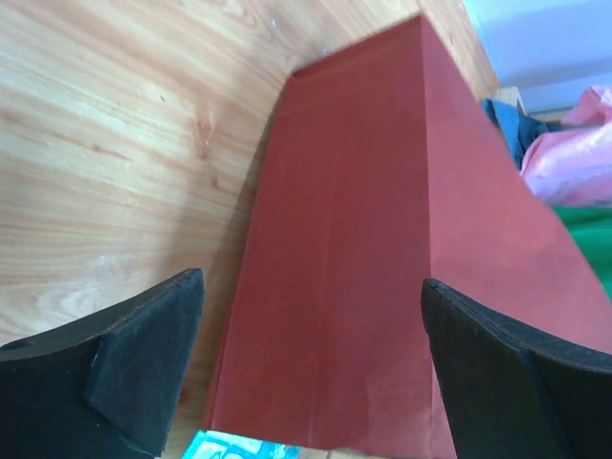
How much distance separates the camera from point (103,185)?
Answer: around 0.200 m
Please identify which of point (301,164) and point (381,315) is nearest the camera.
Answer: point (381,315)
I want the one farther from the camera, point (39,193) or point (367,15).
Answer: point (367,15)
Please report the distance between the lens and point (242,97).
Answer: around 0.270 m
Estimate depth: point (430,75).
Answer: around 0.230 m
